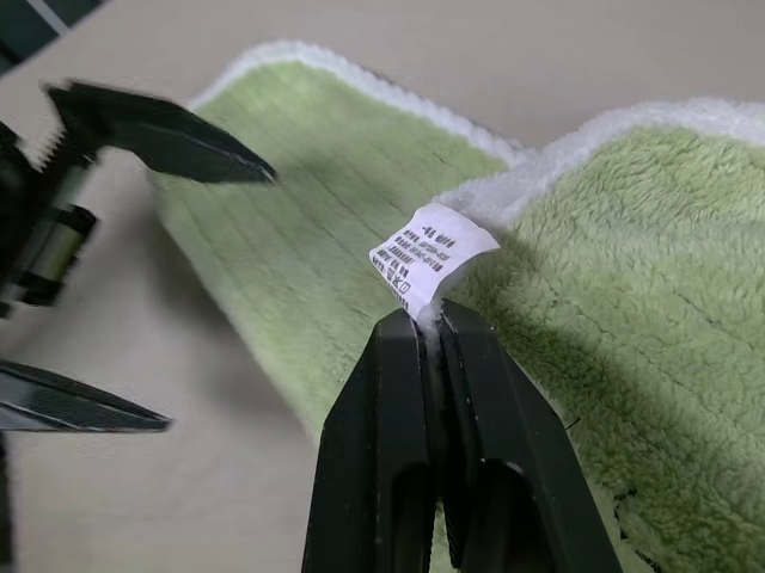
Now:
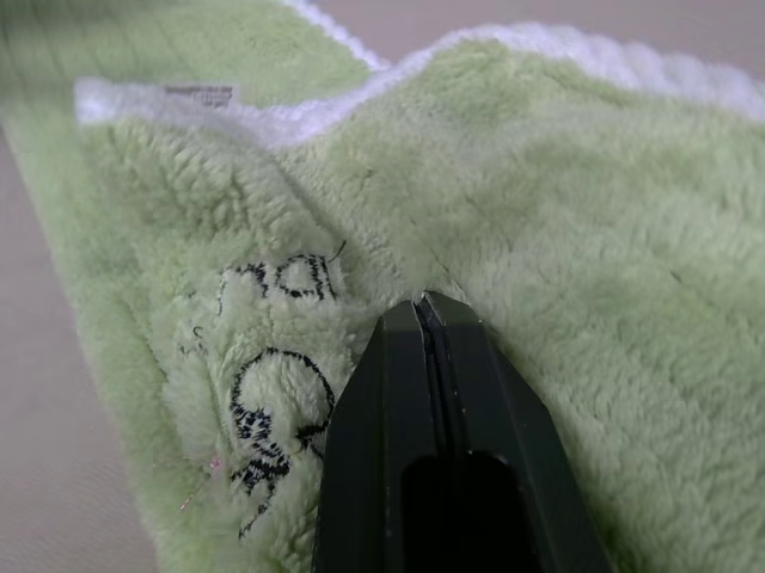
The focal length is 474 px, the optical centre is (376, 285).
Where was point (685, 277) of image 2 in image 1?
out of view
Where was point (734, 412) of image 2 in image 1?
out of view
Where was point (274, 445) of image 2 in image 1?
out of view
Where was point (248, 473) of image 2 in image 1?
out of view
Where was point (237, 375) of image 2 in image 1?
out of view
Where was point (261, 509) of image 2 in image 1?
out of view
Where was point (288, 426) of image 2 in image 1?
out of view
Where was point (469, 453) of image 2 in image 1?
on the gripper
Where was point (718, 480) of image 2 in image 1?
out of view
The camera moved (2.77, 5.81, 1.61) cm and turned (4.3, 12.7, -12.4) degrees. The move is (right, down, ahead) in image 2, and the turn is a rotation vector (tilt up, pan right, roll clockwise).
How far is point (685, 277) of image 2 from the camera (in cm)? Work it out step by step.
Match in image 1: out of view, so can't triangulate
Depth by eye ≈ 8.1 cm
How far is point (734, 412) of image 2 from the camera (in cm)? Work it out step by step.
Match in image 1: out of view, so can't triangulate
Depth by eye ≈ 6.8 cm
